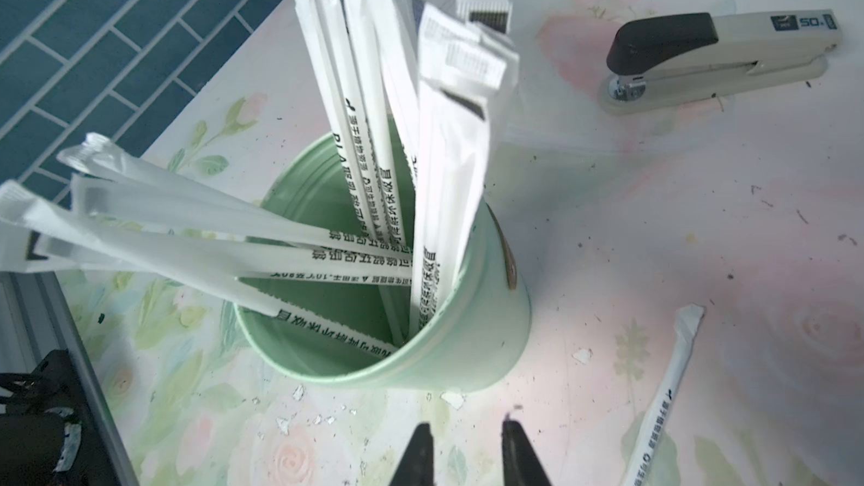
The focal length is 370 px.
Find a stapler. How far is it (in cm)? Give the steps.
Position in the image: (684, 57)
Endpoints: (711, 16), (726, 94)
Apparent size = √((726 − 711)² + (94 − 16)²) = 79 px
Real size ≈ 6.0 cm
Distance = focal length × real size / apparent size = 370 × 6.0 / 79 = 28.1 cm
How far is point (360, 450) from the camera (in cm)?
26.7
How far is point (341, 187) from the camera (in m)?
0.189
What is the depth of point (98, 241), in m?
0.111
